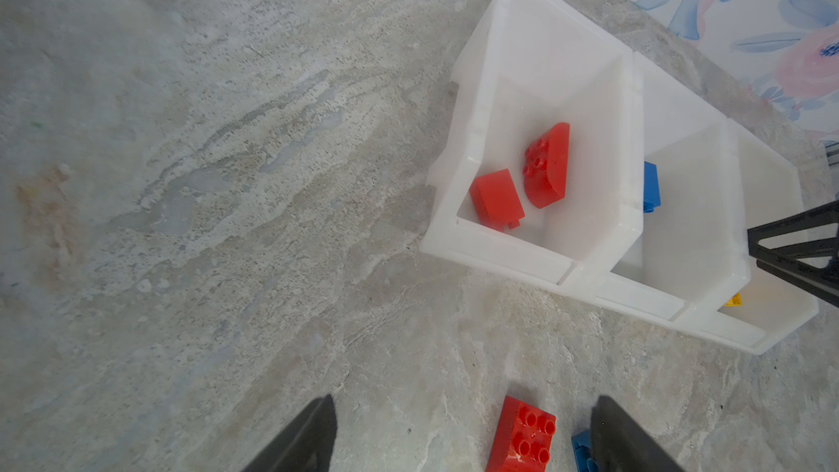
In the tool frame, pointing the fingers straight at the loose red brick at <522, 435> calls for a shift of 4.1 cm right and 12.3 cm down.
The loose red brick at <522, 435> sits 21.5 cm from the camera.
